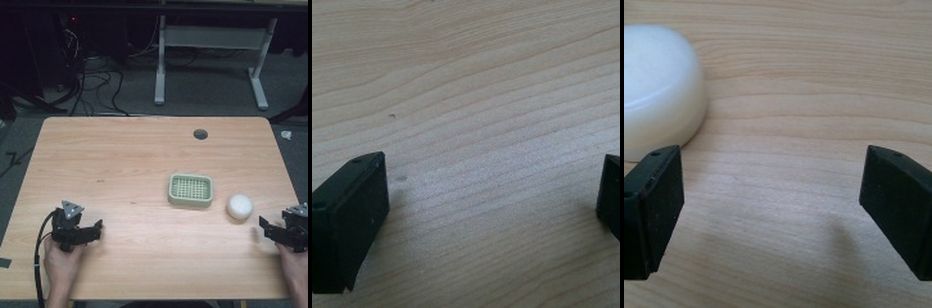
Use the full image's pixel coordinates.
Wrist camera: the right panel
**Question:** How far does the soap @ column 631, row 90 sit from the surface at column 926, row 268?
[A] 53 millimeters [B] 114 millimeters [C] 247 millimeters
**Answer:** B

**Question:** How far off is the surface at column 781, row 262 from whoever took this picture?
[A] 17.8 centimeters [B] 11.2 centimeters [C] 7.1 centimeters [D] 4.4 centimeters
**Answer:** B

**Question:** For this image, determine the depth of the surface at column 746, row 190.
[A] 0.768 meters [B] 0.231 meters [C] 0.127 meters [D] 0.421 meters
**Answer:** C

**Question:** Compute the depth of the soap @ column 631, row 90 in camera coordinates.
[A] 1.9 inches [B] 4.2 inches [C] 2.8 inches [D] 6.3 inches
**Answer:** B

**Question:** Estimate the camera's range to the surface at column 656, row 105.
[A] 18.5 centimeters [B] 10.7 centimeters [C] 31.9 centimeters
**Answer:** B

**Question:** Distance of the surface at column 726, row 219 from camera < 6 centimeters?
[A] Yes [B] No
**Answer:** B

